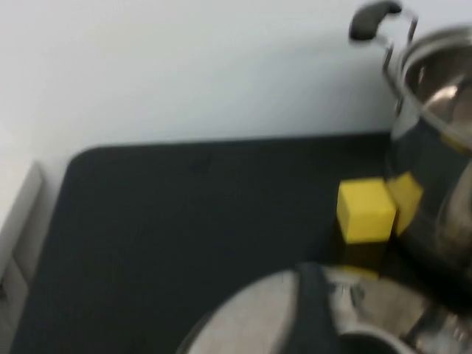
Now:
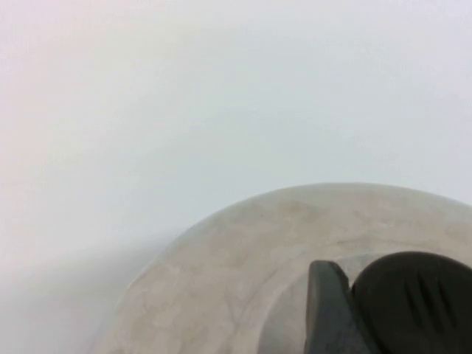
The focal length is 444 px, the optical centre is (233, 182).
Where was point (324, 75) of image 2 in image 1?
out of view
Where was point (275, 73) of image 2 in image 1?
out of view
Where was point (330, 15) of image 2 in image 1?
out of view
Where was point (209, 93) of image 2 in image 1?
out of view
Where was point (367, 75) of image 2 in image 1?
out of view
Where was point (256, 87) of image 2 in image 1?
out of view
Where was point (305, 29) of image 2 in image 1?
out of view
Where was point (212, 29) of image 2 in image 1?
out of view
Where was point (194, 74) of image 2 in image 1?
out of view
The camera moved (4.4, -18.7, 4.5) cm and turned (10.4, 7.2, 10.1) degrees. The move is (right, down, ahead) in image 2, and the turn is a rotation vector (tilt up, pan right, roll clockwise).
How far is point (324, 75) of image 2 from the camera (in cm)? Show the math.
Match in image 1: out of view, so can't triangulate
Depth ≈ 29.7 cm
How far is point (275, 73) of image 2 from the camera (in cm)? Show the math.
Match in image 1: out of view, so can't triangulate
Depth ≈ 29.3 cm
